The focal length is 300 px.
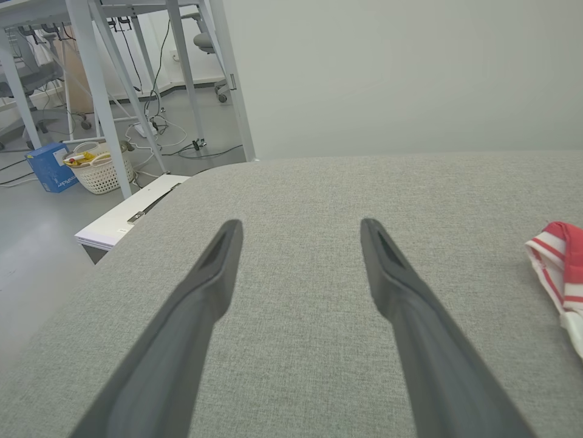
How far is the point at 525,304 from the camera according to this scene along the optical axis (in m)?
0.211

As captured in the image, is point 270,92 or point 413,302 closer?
point 413,302

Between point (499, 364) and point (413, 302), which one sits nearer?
point (413, 302)

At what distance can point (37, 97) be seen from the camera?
2.350 m

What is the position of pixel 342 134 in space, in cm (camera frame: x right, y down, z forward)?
(11.9, -19.9, 68.9)

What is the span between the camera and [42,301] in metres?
0.920

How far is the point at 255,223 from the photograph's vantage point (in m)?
0.339

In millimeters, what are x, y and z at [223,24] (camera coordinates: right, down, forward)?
(-143, -413, 605)

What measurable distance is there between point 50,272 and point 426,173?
1228mm

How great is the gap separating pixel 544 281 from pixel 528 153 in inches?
10.74

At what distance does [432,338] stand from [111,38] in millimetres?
1496

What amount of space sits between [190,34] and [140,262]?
3.036 m

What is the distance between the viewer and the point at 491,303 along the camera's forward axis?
0.708 feet

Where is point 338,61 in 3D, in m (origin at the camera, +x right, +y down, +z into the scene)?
(0.097, -0.325, 0.594)

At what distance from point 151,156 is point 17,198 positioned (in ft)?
2.535

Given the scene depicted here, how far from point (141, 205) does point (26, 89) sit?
6.737 ft

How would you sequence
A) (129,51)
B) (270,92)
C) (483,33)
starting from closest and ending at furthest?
(483,33)
(270,92)
(129,51)

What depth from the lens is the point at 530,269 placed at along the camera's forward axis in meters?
0.232

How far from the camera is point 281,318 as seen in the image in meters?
0.236

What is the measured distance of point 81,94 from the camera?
2207mm

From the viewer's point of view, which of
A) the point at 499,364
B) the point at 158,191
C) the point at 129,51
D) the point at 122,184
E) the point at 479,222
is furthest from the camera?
the point at 129,51

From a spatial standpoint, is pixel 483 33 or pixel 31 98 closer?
pixel 483 33

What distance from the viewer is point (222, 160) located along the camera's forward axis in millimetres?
1477
